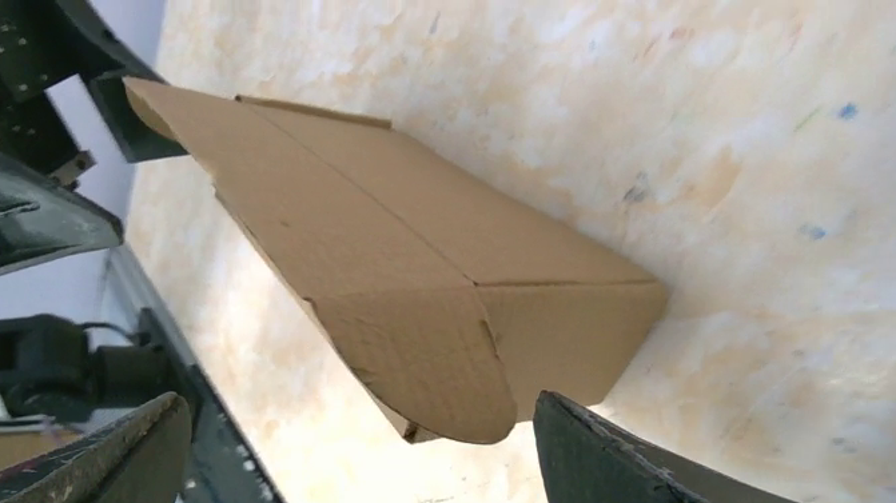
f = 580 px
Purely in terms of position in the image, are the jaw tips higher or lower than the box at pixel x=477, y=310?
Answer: lower
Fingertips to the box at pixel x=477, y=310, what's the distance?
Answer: 3.8 centimetres
